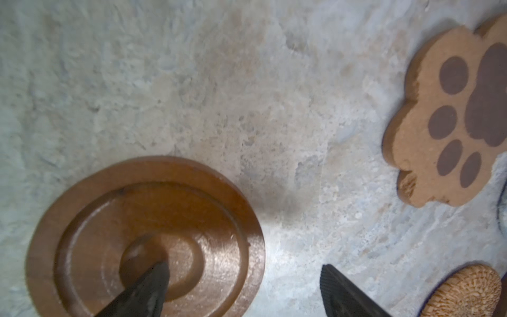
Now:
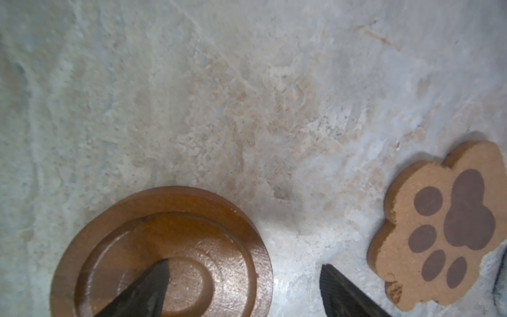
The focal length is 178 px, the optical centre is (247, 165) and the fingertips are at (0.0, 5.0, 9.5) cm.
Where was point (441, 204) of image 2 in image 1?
[466, 82]
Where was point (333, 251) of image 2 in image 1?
[348, 131]
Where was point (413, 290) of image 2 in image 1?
[426, 184]
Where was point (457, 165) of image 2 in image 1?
[488, 35]
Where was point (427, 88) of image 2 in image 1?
out of view
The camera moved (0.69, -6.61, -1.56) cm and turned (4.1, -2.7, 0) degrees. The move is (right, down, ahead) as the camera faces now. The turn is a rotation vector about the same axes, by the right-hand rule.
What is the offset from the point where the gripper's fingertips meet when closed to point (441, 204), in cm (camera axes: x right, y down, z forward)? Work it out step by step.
In image 1: (466, 82)
Lens distortion: small
Corrected for the turn = (466, 82) rotated by (-4.1, 2.7, 0) degrees = (481, 93)
Shift in y = 93 − 204 = -111 px
Pixels from centre = 93 − 165 = -72 px
Depth = (focal length × move down − pixels from centre × move ahead) ÷ shift = (178 × (-6.61) − (-72) × (-1.56)) ÷ (-111) = (-1176.58 − 112.32) ÷ (-111) = -1288.9 ÷ (-111) = 11.6 cm
Right of the camera ≈ 12.7 cm
Down from the camera ≈ 2.3 cm
Offset = (right, down, depth) − fingertips = (12.7, 2.3, 11.6) − (0.0, 5.0, 9.5) = (12.7, -2.7, 2.1) cm
Would the fingertips close on that exact spot? no
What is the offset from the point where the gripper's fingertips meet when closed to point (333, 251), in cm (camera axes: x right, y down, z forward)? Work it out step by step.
In image 1: (348, 131)
Lens distortion: small
Corrected for the turn = (348, 131) rotated by (-4.1, 2.7, 0) degrees = (358, 143)
Shift in y = 143 − 251 = -108 px
Pixels from centre = 143 − 165 = -22 px
Depth = (focal length × move down − pixels from centre × move ahead) ÷ shift = (178 × (-6.61) − (-22) × (-1.56)) ÷ (-108) = (-1176.58 − 34.32) ÷ (-108) = -1210.9 ÷ (-108) = 11.2 cm
Right of the camera ≈ 5.5 cm
Down from the camera ≈ 5.1 cm
Offset = (right, down, depth) − fingertips = (5.5, 5.1, 11.2) − (0.0, 5.0, 9.5) = (5.5, 0.1, 1.7) cm
Would the fingertips close on that exact spot? no
